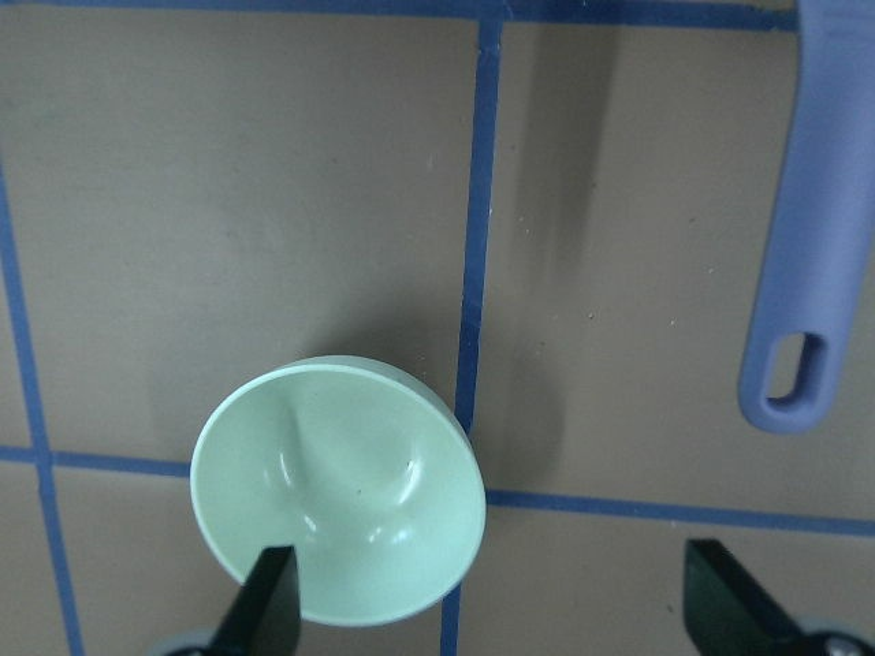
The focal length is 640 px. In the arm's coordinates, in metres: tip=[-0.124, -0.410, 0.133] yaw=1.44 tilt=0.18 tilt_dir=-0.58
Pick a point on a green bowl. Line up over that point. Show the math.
Green bowl: pixel (335, 458)
Going straight down, the gripper lands at: (491, 360)
Gap right in the image: about -0.081 m
Gap up in the image: about -0.053 m
Image right, in the arm's axes = (cos(yaw), sin(yaw)) = (cos(1.44), sin(1.44)) = (0.130, 0.991)
Image up, in the arm's axes = (-sin(yaw), cos(yaw)) = (-0.991, 0.130)
Move = gap right * image right + gap up * image up = -0.081 * (0.130, 0.991) + (-0.053) * (-0.991, 0.130) = (0.042, -0.087) m
Target = tip + move = (-0.124, -0.410) + (0.042, -0.087) = (-0.082, -0.497) m
Length of the move = sqrt(0.042^2 + (-0.087)^2) = 0.097 m
Already lined up (within 0.02 m)? 0.097 >= 0.02, so no
